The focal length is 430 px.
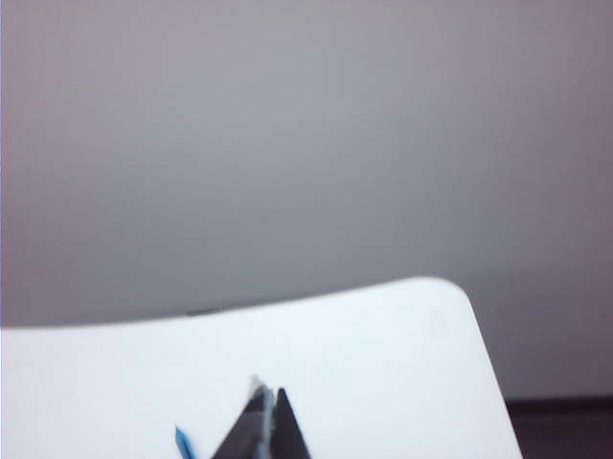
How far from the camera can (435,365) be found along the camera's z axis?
392mm

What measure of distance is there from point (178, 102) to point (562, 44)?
609 millimetres

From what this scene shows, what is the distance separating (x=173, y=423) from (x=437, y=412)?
0.232 meters

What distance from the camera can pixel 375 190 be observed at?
2.602 ft

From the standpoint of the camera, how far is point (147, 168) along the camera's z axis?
821 millimetres

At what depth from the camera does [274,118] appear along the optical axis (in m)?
0.746

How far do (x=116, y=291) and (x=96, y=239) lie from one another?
0.140 metres

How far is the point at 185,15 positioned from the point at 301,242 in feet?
1.446

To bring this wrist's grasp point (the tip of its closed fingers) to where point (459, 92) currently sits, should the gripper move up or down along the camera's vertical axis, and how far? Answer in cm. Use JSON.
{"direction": "up", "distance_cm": 25.2}

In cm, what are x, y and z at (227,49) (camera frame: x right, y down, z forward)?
(-13.5, -28.6, 69.8)

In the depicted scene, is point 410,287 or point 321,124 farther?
point 321,124

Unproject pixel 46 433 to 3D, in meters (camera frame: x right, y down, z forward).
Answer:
(-0.256, 0.198, 0.419)

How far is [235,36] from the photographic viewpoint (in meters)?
0.687

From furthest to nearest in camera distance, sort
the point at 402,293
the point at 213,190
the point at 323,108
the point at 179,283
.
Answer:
the point at 179,283 → the point at 213,190 → the point at 323,108 → the point at 402,293

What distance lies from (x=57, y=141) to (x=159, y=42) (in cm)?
28.4

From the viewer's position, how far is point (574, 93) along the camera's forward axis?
0.673m

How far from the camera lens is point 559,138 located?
709mm

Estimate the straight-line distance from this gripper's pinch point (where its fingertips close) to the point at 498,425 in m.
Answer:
0.300

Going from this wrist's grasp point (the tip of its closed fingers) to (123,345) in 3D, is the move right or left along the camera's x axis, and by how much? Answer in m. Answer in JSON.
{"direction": "left", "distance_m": 0.213}

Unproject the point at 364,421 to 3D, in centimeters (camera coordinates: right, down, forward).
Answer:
(4.3, 15.9, 35.9)

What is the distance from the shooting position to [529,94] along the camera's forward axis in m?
0.681

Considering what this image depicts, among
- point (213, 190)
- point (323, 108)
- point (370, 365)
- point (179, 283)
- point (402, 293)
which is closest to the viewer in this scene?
point (370, 365)

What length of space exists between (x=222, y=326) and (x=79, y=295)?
0.668 m

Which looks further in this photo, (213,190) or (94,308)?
(94,308)

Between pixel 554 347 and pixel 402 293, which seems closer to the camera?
pixel 402 293

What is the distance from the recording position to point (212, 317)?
0.523 m

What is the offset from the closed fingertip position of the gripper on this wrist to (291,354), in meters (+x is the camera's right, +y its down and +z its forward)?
(-0.012, 0.091, 0.347)
